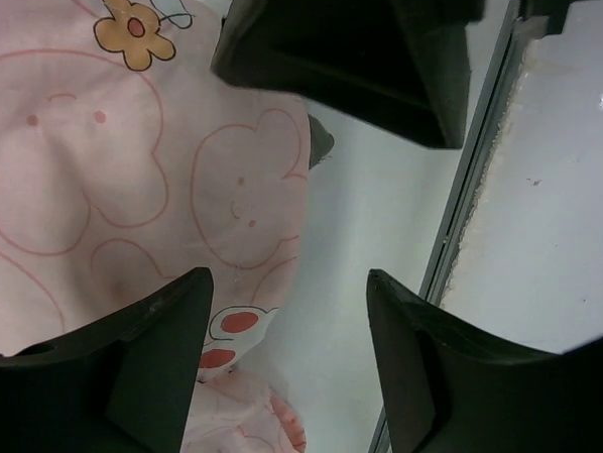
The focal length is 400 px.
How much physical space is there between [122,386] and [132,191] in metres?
0.088

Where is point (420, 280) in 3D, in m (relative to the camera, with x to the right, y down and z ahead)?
(0.098, 0.045, 0.321)

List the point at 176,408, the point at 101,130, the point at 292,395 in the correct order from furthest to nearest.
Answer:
the point at 292,395, the point at 101,130, the point at 176,408

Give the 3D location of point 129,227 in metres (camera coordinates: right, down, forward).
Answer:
(-0.067, 0.000, 0.152)

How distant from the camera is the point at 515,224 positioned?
304 millimetres

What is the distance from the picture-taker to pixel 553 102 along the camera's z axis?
0.861ft

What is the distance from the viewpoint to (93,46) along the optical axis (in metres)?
0.135

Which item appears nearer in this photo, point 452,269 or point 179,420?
point 179,420

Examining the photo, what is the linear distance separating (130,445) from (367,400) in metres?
0.332

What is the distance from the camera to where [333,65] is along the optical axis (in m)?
0.098

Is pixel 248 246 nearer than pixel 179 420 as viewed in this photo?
No

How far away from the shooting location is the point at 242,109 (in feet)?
0.538

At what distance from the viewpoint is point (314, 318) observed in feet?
1.029

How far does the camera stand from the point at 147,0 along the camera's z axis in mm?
142

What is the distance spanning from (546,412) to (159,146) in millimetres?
143

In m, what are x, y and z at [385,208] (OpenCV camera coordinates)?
(0.060, -0.013, 0.282)

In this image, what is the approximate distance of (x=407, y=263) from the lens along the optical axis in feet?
1.015

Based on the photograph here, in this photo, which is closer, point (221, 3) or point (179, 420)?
point (179, 420)

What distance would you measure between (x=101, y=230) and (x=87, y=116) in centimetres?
4.2

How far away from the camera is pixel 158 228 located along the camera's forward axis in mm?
157

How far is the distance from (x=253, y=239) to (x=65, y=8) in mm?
110

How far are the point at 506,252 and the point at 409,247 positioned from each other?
0.275 feet

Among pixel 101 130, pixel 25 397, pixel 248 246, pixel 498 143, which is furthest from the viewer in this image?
pixel 498 143
